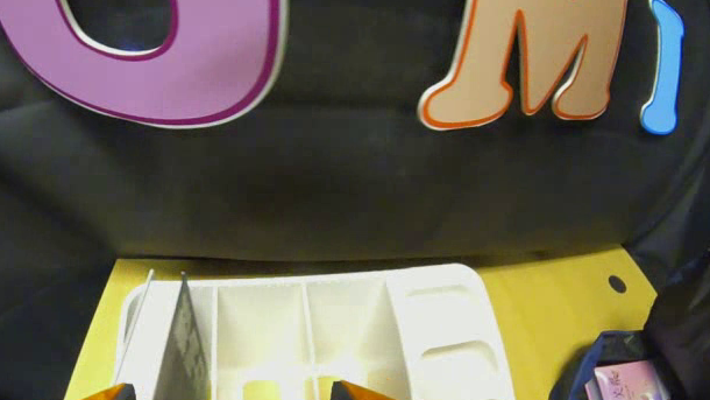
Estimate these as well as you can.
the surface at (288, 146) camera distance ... 13 inches
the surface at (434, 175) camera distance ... 16 inches
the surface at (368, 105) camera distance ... 12 inches
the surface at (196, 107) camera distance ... 10 inches
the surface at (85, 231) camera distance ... 15 inches
